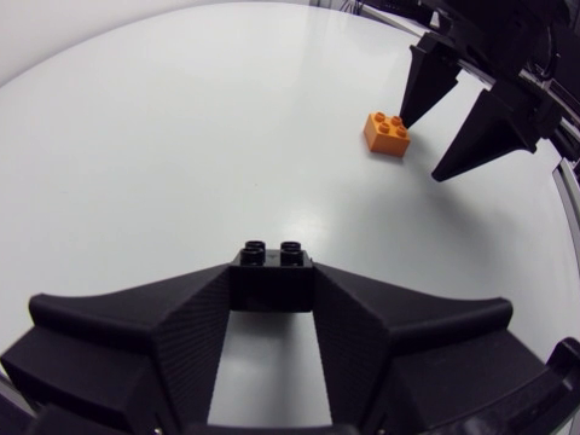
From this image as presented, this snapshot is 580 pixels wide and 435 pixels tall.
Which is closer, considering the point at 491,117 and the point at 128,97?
the point at 491,117

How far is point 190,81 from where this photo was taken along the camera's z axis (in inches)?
9.71

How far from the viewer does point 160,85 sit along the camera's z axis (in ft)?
0.781

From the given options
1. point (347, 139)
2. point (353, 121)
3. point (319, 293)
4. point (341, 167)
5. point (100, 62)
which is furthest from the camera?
point (100, 62)

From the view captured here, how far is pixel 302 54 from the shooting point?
33.4 cm

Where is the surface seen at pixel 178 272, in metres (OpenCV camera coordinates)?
(-0.056, 0.029, 0.129)

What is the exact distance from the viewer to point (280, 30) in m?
0.406

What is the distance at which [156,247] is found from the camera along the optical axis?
0.442 feet

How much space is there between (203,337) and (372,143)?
0.190m

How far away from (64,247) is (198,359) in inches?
4.81

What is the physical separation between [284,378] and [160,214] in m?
0.111

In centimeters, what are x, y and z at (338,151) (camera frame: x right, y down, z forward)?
(3.8, -5.0, 20.6)

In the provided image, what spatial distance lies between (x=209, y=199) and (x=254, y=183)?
0.031 meters

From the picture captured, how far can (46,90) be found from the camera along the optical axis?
221mm

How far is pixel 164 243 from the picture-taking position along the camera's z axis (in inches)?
5.40

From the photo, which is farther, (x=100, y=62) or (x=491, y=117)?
(x=100, y=62)

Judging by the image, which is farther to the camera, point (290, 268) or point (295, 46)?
point (295, 46)

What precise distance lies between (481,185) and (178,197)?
0.262 metres

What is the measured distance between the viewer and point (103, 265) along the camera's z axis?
12.1 centimetres

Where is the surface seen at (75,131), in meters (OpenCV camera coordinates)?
(-0.190, -0.074, 0.181)

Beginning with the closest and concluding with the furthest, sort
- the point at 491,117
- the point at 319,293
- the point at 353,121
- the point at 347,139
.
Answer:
the point at 319,293
the point at 491,117
the point at 347,139
the point at 353,121

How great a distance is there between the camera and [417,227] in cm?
17.2

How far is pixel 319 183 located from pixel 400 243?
66mm
